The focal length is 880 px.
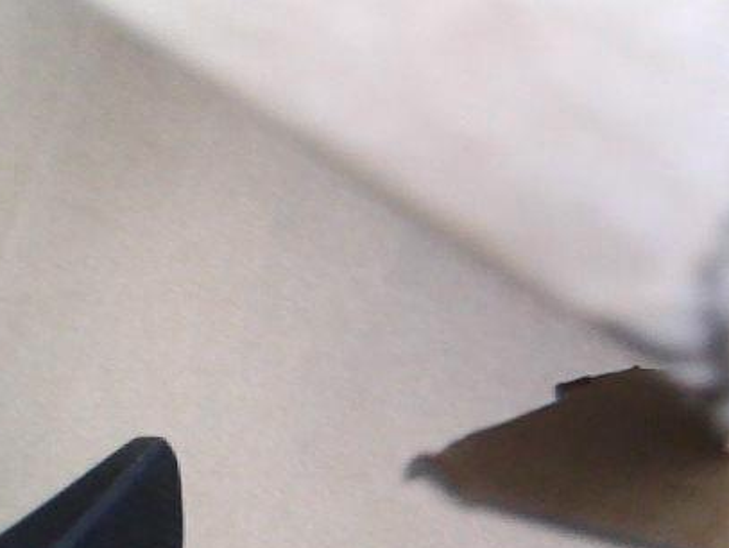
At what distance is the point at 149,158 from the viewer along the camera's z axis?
0.334m

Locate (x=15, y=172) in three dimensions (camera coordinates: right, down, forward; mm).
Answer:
(-140, -41, 369)

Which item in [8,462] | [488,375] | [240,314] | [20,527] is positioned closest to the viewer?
[20,527]

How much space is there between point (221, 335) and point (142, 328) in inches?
1.45

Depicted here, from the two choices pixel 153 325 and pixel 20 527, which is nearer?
pixel 20 527

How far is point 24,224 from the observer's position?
0.368m

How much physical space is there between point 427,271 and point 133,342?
12.6cm

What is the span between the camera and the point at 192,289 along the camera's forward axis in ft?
1.070

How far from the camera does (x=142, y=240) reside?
33.7 centimetres

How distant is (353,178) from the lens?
291mm

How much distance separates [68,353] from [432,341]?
6.23 inches

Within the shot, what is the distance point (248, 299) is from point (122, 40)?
0.362 ft

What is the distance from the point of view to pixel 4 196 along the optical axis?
0.373m

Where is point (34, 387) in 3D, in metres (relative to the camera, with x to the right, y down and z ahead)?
(-0.132, 0.046, 0.368)

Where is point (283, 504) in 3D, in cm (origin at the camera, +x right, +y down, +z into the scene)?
(-2.8, 7.9, 30.8)

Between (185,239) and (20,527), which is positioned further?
(185,239)

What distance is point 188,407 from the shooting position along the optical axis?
32.9 cm

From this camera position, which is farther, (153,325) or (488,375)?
(153,325)

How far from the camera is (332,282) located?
0.973 feet

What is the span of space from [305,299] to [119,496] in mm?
201

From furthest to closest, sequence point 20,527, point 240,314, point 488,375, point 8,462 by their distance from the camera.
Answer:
point 8,462 > point 240,314 > point 488,375 > point 20,527

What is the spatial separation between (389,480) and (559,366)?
7.0cm

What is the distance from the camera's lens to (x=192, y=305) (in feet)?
1.071
